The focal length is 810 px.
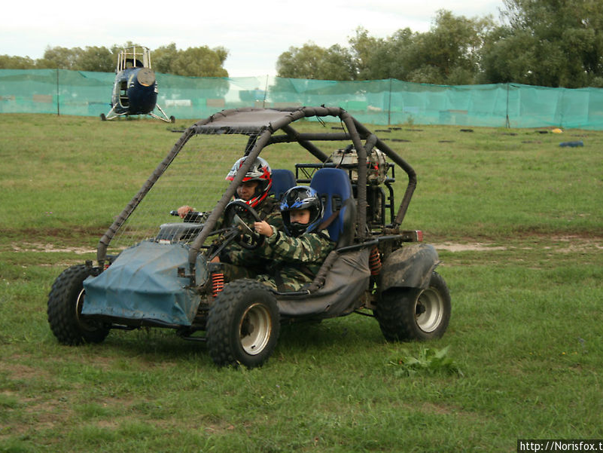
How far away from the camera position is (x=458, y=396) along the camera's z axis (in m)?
5.96

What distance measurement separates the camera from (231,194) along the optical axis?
256 inches

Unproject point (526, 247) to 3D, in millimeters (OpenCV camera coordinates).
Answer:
(3909, 366, 14015)

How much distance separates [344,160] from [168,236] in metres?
1.86

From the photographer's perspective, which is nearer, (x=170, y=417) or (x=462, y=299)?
(x=170, y=417)

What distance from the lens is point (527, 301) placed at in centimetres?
942

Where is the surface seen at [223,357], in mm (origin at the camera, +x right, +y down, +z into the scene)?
(-598, 1010, 6259)

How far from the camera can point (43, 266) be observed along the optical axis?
1123cm

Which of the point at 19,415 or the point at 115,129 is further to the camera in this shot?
the point at 115,129

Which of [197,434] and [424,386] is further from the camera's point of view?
[424,386]

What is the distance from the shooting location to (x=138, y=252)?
268 inches

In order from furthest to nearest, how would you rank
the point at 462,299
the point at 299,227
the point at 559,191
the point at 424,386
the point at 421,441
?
the point at 559,191
the point at 462,299
the point at 299,227
the point at 424,386
the point at 421,441

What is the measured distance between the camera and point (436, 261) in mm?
7814

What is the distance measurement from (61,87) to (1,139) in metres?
10.5

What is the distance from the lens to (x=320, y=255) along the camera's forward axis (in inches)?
282

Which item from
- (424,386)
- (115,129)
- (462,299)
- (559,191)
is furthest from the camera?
(115,129)

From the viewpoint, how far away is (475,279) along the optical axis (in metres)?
11.0

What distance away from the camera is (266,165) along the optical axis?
295 inches

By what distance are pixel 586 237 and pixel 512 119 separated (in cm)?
2416

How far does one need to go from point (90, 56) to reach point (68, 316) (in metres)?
69.8

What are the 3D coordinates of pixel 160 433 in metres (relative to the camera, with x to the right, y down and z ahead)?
(-0.88, 1.29, 5.09)

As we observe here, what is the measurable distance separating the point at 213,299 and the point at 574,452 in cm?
303

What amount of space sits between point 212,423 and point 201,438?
0.35 metres
